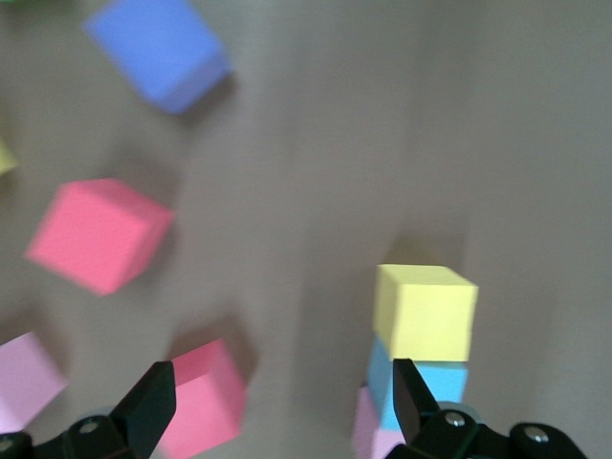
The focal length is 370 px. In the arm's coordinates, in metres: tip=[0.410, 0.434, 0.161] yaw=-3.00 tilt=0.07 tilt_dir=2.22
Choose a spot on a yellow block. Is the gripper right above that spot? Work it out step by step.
Yellow block: at (426, 303)
Where the gripper would land: (287, 265)
Offset right in the picture ≈ 0.106 m
Offset up in the picture ≈ -0.018 m
Picture right, in the arm's axes = (cos(yaw), sin(yaw)) = (cos(-3.00), sin(-3.00)) = (-0.990, -0.141)
Picture up, in the arm's axes = (-sin(yaw), cos(yaw)) = (0.141, -0.990)
Move = offset right * picture right + offset up * picture up = 0.106 * (-0.990, -0.141) + (-0.018) * (0.141, -0.990) = (-0.107, 0.003) m
New position = tip + move = (0.410, 0.434) + (-0.107, 0.003) = (0.303, 0.437) m
Length of the move = sqrt((-0.107)^2 + 0.003^2) = 0.107 m
Lined up (within 0.02 m)? 0.107 >= 0.02, so no
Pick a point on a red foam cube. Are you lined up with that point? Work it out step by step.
Red foam cube: at (98, 236)
Where the gripper would land: (287, 265)
Offset right in the picture ≈ -0.127 m
Offset up in the picture ≈ 0.041 m
Picture right, in the arm's axes = (cos(yaw), sin(yaw)) = (cos(-3.00), sin(-3.00)) = (-0.990, -0.141)
Picture up, in the arm's axes = (-sin(yaw), cos(yaw)) = (0.141, -0.990)
Move = offset right * picture right + offset up * picture up = -0.127 * (-0.990, -0.141) + 0.041 * (0.141, -0.990) = (0.132, -0.023) m
New position = tip + move = (0.410, 0.434) + (0.132, -0.023) = (0.542, 0.411) m
Length of the move = sqrt(0.132^2 + (-0.023)^2) = 0.134 m
Lined up (within 0.02 m)? 0.134 >= 0.02, so no
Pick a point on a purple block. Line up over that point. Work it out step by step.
Purple block: at (31, 378)
Where the gripper would land: (287, 265)
Offset right in the picture ≈ -0.222 m
Offset up in the picture ≈ -0.090 m
Picture right, in the arm's axes = (cos(yaw), sin(yaw)) = (cos(-3.00), sin(-3.00)) = (-0.990, -0.141)
Picture up, in the arm's axes = (-sin(yaw), cos(yaw)) = (0.141, -0.990)
Move = offset right * picture right + offset up * picture up = -0.222 * (-0.990, -0.141) + (-0.090) * (0.141, -0.990) = (0.207, 0.120) m
New position = tip + move = (0.410, 0.434) + (0.207, 0.120) = (0.617, 0.554) m
Length of the move = sqrt(0.207^2 + 0.120^2) = 0.239 m
Already lined up (within 0.02 m)? 0.239 >= 0.02, so no
